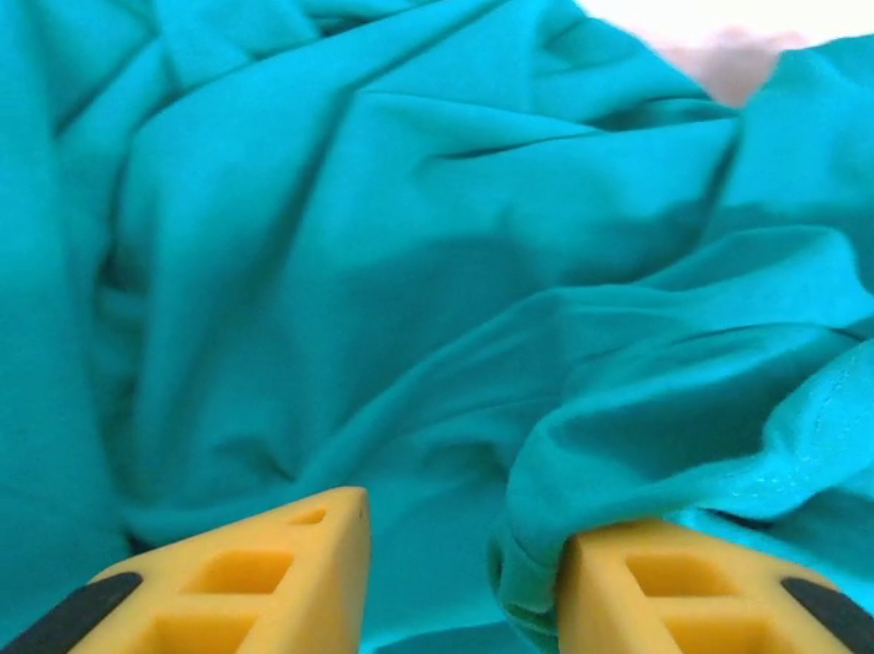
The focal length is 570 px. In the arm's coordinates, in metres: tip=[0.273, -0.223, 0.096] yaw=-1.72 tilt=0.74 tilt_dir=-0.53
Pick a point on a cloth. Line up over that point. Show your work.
Cloth: pixel (346, 225)
Going straight down, the gripper lands at: (460, 518)
Offset right in the image ≈ -0.015 m
Offset up in the image ≈ 0.067 m
Image right, in the arm's axes = (cos(yaw), sin(yaw)) = (cos(-1.72), sin(-1.72)) = (-0.149, -0.989)
Image up, in the arm's axes = (-sin(yaw), cos(yaw)) = (0.989, -0.149)
Move = offset right × image right + offset up × image up = -0.015 × (-0.149, -0.989) + 0.067 × (0.989, -0.149) = (0.068, 0.005) m
Target = tip + move = (0.273, -0.223) + (0.068, 0.005) = (0.341, -0.218) m
Distance to move = √(0.068² + 0.005²) = 0.068 m
Lined up already (within 0.02 m)? 0.068 ≥ 0.02, so no
